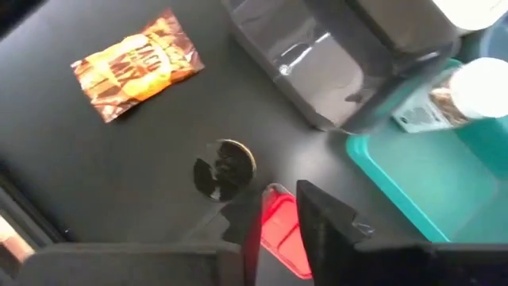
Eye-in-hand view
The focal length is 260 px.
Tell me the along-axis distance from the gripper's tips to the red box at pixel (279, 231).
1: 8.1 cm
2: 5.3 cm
1
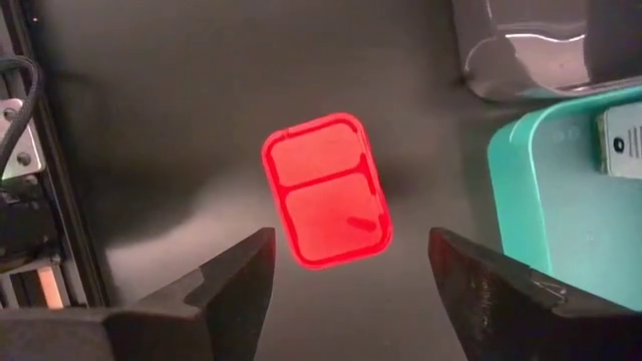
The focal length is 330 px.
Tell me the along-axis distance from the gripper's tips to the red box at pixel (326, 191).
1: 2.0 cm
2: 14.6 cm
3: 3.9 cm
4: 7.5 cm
3
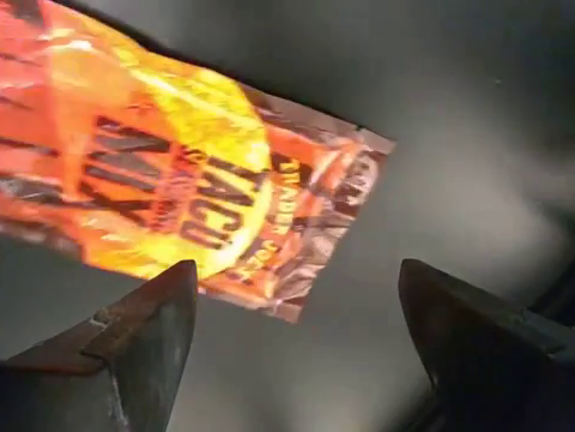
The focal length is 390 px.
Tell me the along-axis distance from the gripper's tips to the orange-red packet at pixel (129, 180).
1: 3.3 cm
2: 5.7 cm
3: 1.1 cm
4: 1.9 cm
1
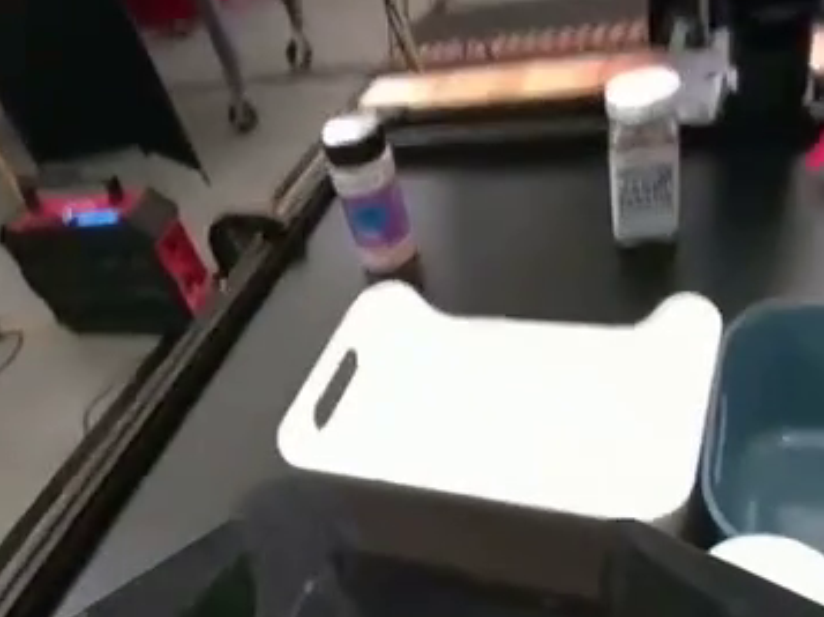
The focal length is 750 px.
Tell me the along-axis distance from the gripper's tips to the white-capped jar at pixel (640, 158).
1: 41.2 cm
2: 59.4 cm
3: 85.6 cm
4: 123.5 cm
1
